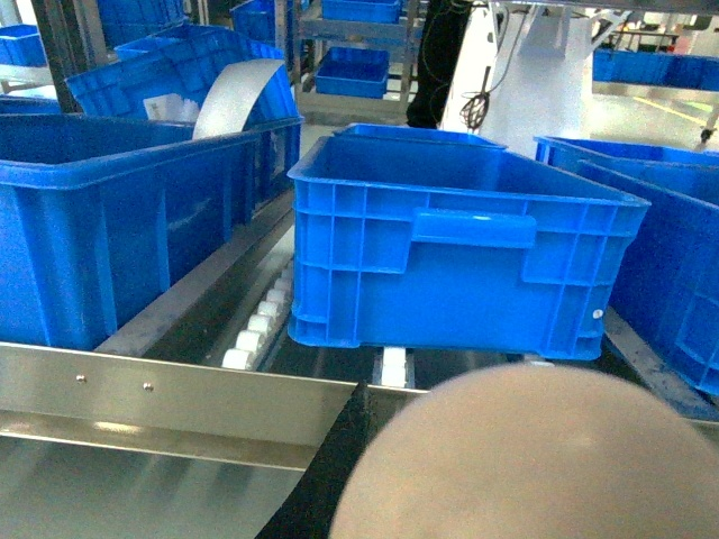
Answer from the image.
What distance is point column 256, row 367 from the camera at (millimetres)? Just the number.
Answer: 446
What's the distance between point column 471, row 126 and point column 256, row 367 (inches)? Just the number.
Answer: 50.0
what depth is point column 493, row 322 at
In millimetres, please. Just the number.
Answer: 436
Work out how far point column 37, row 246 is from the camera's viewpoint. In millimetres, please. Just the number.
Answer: 345
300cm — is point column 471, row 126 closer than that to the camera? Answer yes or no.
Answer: Yes.
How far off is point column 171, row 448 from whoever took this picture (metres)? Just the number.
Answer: 0.404
